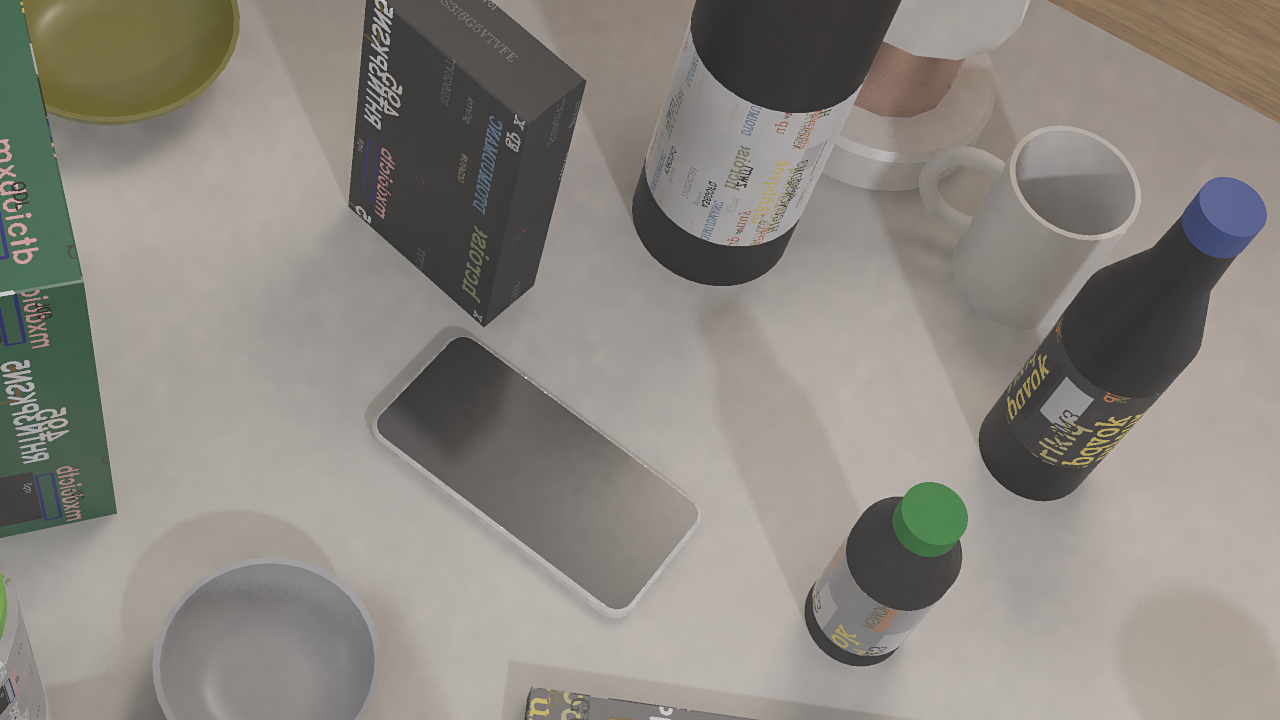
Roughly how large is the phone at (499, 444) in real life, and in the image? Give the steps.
Real size: about 15.7 cm
Edge pixels: (411, 378), (664, 569)
Size in pixels = sqrt((664 - 411)^2 + (569 - 378)^2) = 317 px
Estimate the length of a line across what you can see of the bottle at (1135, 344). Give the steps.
Real size: about 5.8 cm
Edge pixels: (1078, 293), (1174, 379)
Size in pixels = sqrt((1174 - 1078)^2 + (379 - 293)^2) = 129 px
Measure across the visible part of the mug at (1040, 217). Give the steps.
Real size: about 10.7 cm
Edge pixels: (953, 254), (1137, 178)
Size in pixels = sqrt((1137 - 953)^2 + (254 - 178)^2) = 199 px
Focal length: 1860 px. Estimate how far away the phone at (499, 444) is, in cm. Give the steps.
Depth = focal length * real size / size in pixels = 1860 * 15.7 / 317 = 92.1 cm
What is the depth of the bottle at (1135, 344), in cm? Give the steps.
Depth = focal length * real size / size in pixels = 1860 * 5.8 / 129 = 83.6 cm
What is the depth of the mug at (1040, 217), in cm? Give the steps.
Depth = focal length * real size / size in pixels = 1860 * 10.7 / 199 = 100.0 cm
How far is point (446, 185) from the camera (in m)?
0.89
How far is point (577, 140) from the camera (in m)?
1.02
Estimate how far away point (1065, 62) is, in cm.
111.5
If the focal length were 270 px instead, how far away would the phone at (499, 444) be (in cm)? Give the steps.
Depth = focal length * real size / size in pixels = 270 * 15.7 / 317 = 13.4 cm
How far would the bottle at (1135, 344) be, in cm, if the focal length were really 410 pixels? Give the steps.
Depth = focal length * real size / size in pixels = 410 * 5.8 / 129 = 18.4 cm
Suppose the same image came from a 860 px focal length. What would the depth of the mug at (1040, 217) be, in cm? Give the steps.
Depth = focal length * real size / size in pixels = 860 * 10.7 / 199 = 46.2 cm
